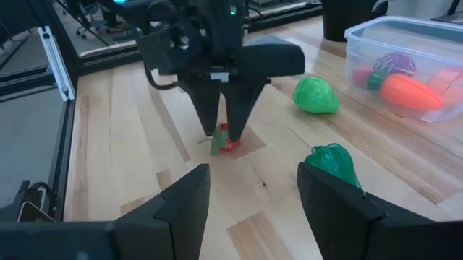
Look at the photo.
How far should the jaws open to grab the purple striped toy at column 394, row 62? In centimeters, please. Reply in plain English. Somewhere near 2.6 centimetres.
